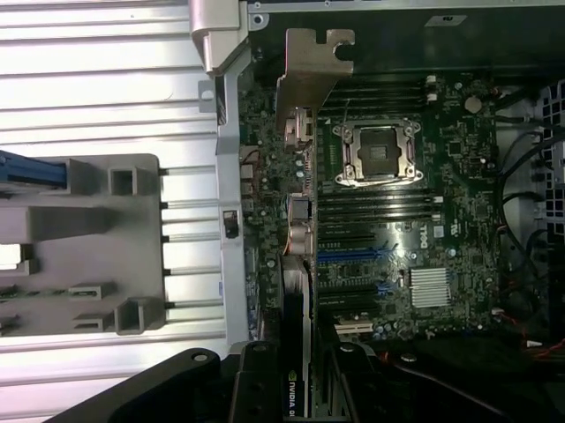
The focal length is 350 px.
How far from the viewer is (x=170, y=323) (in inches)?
16.40

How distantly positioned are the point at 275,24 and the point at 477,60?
249 millimetres

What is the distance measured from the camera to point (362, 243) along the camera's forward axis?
0.401 m

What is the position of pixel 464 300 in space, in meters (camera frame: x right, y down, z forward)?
(0.217, 0.100, 0.409)

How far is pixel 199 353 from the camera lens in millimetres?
101

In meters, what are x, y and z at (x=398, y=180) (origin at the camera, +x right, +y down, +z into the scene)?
(0.135, -0.041, 0.400)

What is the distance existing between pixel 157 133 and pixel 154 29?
123mm

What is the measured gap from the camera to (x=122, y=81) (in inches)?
16.09

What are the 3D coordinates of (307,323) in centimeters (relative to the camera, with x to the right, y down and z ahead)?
(1.0, 4.2, 13.6)

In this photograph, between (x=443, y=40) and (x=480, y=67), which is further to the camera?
(x=480, y=67)

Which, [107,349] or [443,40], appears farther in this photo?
[107,349]

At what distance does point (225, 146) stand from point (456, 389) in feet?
0.685

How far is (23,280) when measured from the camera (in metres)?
0.402

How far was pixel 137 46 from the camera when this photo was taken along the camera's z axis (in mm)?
408

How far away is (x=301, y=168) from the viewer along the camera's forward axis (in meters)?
0.396

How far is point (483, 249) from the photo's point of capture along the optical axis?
408 mm

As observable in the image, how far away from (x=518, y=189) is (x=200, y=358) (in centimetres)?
45.7

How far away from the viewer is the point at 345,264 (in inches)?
15.85

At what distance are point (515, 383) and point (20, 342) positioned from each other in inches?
20.70

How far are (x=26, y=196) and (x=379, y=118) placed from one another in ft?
1.371
